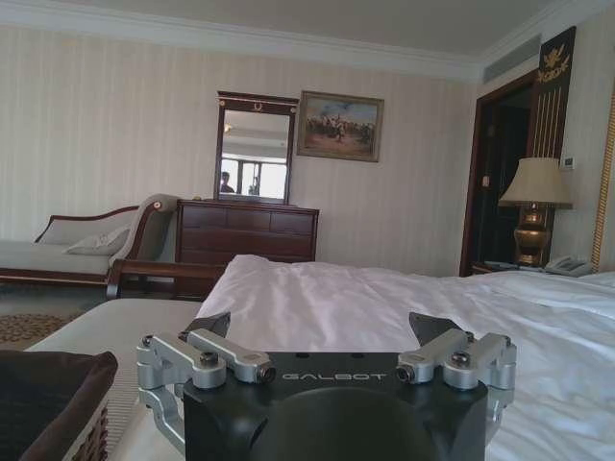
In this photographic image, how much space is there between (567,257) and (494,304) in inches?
56.71

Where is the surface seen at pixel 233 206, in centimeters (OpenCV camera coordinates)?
(-57.1, -22.7, 307.2)

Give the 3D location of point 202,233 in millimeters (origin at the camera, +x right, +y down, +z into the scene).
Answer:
(-817, 0, 3054)

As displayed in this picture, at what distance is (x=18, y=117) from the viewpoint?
326.9 cm

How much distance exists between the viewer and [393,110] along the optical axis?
3651 millimetres

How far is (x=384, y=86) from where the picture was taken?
3.62 metres

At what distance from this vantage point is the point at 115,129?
132.91 inches

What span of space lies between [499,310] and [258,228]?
7.311 ft

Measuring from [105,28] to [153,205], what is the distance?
182.7 cm

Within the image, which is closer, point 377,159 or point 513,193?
point 513,193

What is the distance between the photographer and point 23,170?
10.827 feet

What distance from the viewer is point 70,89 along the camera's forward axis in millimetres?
3307

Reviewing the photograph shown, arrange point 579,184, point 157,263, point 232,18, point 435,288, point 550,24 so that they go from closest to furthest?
point 435,288 < point 157,263 < point 579,184 < point 550,24 < point 232,18

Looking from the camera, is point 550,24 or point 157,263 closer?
point 157,263

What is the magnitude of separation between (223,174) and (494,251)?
2700 mm

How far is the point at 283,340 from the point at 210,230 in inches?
99.13

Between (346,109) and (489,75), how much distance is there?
1.38 meters

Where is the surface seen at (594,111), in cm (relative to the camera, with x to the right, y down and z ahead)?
(182.6, -76.8, 234.7)

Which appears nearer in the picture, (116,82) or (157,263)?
(157,263)

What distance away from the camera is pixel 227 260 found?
3090 mm

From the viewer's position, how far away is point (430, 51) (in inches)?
141.95

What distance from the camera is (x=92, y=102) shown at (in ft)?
10.95

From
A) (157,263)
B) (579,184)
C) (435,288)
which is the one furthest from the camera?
(579,184)
